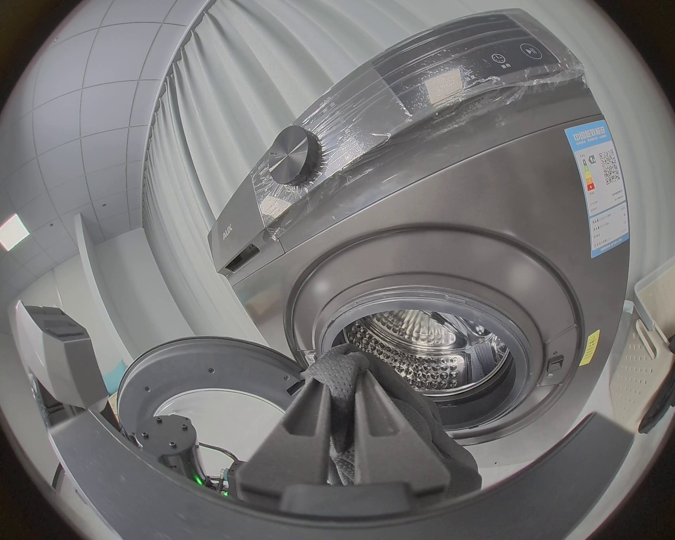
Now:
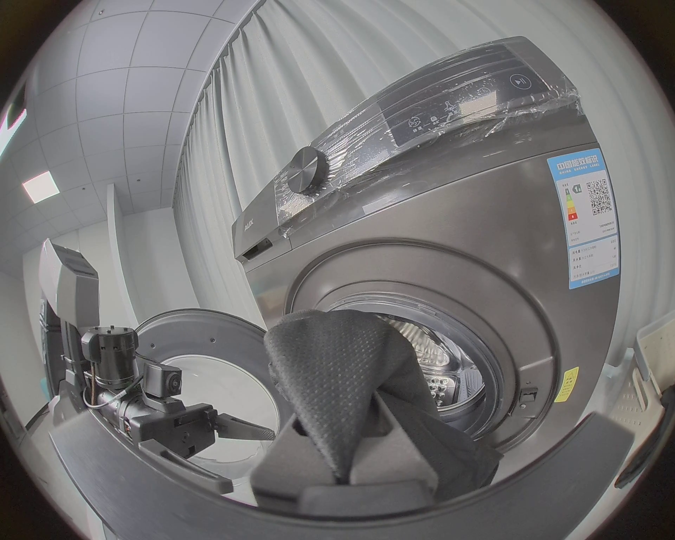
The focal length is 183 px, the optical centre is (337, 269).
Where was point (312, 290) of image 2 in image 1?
[314, 296]
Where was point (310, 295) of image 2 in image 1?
[312, 301]
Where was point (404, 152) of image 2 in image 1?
[420, 121]
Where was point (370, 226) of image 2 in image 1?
[382, 213]
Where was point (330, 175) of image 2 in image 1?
[324, 157]
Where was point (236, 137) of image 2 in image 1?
[199, 143]
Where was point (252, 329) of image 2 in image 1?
[253, 348]
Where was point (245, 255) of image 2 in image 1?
[228, 267]
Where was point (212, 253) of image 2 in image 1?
[191, 268]
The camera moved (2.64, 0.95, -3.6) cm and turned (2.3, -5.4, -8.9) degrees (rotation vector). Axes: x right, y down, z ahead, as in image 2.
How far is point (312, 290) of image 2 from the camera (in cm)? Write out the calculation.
Same point in image 1: (314, 296)
Lens distortion: small
With the camera's turn undone = (314, 296) rotated by (-2.3, 5.4, 8.9) degrees = (327, 301)
Parallax in x = 327 - 312 = 15 px
Pixels from centre = 327 - 337 = -10 px
Depth = (focal length × move right - pixels from centre × move ahead) / parallax = (183 × 2.64 - (-10) × (-3.6)) / 15 = (483.12 - 36) / 15 = 447.12 / 15 = 29.8 cm
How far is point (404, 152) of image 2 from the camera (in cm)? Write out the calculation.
Same point in image 1: (420, 121)
Lens distortion: too large to triangulate
Depth by eye ≈ 13.8 cm
